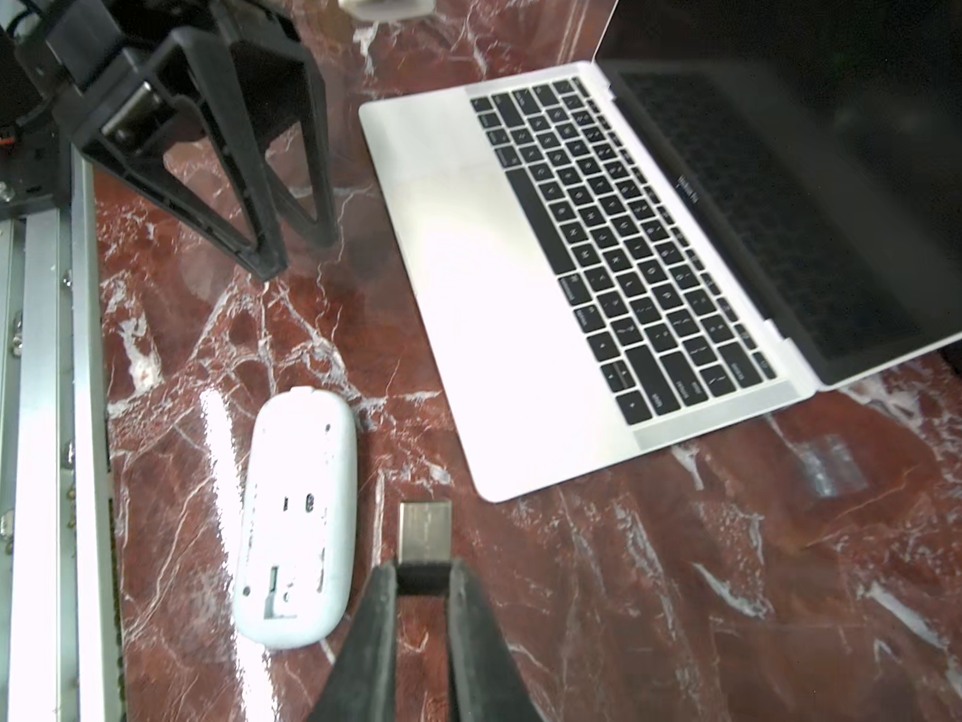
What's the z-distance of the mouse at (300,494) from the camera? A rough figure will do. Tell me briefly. The estimated depth of the mouse at (300,494) from the camera is 8 inches.
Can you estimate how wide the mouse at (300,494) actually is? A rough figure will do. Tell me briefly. The physical width of the mouse at (300,494) comes out to 2 inches.
